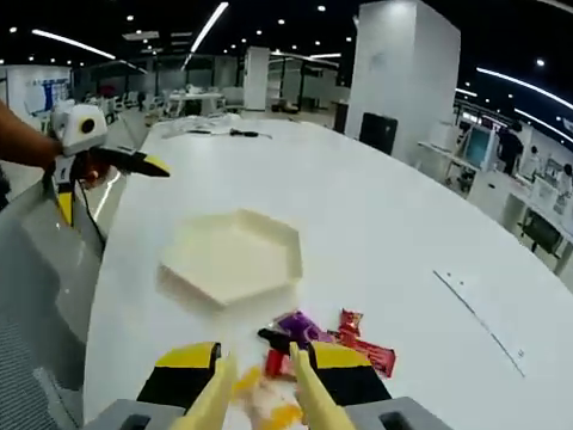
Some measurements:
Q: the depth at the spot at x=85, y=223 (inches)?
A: 14 inches
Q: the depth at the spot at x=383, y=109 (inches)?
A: 107 inches
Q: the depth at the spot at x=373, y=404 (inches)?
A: 2 inches
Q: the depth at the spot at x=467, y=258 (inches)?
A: 19 inches
